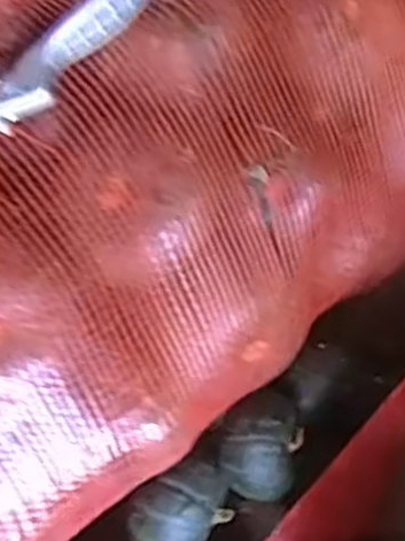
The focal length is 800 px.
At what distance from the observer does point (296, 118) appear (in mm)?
527

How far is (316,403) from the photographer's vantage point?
601 millimetres

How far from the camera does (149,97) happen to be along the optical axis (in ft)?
1.632

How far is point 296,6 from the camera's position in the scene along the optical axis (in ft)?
1.699

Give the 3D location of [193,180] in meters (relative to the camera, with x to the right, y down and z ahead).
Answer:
(-0.005, -0.054, 0.496)

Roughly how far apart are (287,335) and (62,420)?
16.6 cm

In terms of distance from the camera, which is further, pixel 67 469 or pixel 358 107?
pixel 358 107

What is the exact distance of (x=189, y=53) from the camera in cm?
49.5

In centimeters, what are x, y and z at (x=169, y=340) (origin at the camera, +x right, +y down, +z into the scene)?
(-2.0, 4.4, 50.1)

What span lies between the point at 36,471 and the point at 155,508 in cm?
10.2

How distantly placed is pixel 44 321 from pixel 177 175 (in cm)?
11.9

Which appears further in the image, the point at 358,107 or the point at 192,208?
the point at 358,107

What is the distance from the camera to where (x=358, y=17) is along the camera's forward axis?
0.539 metres

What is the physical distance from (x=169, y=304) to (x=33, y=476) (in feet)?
0.443

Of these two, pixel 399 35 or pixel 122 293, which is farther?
pixel 399 35

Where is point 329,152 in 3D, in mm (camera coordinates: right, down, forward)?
(87, -79, 541)

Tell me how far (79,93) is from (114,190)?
0.062 metres

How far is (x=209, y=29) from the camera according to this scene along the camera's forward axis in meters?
0.497

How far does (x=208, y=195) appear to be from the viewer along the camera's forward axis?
0.498 metres

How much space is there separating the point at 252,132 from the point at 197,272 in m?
0.096

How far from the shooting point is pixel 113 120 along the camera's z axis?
500 millimetres
